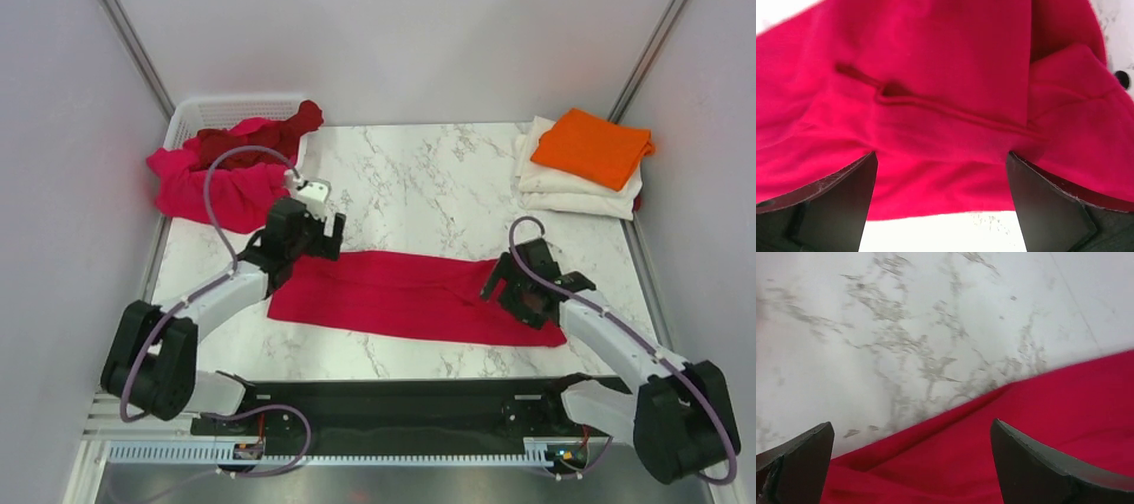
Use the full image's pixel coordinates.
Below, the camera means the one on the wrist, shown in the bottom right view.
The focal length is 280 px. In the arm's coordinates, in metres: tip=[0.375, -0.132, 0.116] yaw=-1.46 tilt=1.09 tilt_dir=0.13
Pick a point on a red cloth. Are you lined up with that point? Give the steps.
Red cloth: pixel (966, 471)
Spot straight below the gripper: (915, 438)
Gap right in the image ~ 0.043 m
Gap up in the image ~ -0.029 m
Image right, in the arm's axes = (cos(yaw), sin(yaw)) = (cos(-1.46), sin(-1.46)) = (0.111, -0.994)
Image up, in the arm's axes = (-sin(yaw), cos(yaw)) = (0.994, 0.111)
Move = gap right * image right + gap up * image up = 0.043 * (0.111, -0.994) + (-0.029) * (0.994, 0.111) = (-0.024, -0.046) m
Target = tip + move = (0.375, -0.132) + (-0.024, -0.046) = (0.351, -0.178) m
Distance to move = sqrt((-0.024)**2 + (-0.046)**2) = 0.052 m
Lined up (within 0.02 m)? 0.052 >= 0.02, so no
